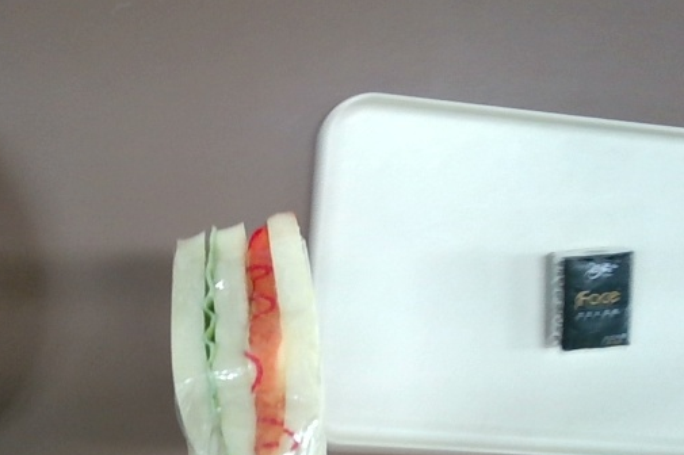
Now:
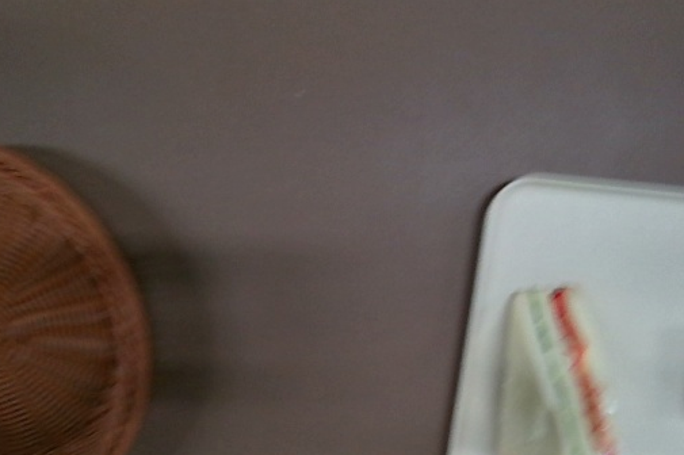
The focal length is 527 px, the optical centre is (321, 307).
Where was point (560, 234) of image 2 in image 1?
[401, 159]
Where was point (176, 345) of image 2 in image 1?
[2, 288]
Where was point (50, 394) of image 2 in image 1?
out of view
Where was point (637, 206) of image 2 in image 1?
[477, 128]
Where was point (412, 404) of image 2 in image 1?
hidden
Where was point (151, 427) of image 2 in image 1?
out of view
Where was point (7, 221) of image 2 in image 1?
out of view
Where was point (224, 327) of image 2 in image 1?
[53, 266]
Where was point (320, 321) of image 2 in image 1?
[157, 257]
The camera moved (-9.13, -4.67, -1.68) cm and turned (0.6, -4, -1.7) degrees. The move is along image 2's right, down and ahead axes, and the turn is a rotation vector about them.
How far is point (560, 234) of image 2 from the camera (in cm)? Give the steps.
In image 1: (401, 159)
Lens distortion: small
With the camera's turn undone = (401, 159) rotated by (-0.6, 4, 1.7) degrees = (443, 166)
Parallax in x = 443 - 560 = -117 px
Pixels from centre = 443 - 321 = 122 px
Depth = (focal length · move right - pixels from centre · move ahead) / parallax = (527 · (-9.13) - 122 · (-1.68)) / (-117) = (-4811.51 - (-204.96)) / (-117) = -4606.55 / (-117) = 39.4 cm
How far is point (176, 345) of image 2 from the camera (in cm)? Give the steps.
In image 1: (2, 288)
Lens distortion: small
With the camera's turn undone = (2, 288) rotated by (-0.6, 4, 1.7) degrees = (51, 286)
Parallax in x = 51 - 176 = -125 px
Pixels from centre = 51 - 321 = -270 px
Depth = (focal length · move right - pixels from centre · move ahead) / parallax = (527 · (-9.13) - (-270) · (-1.68)) / (-125) = (-4811.51 - 453.6) / (-125) = -5265.11 / (-125) = 42.1 cm
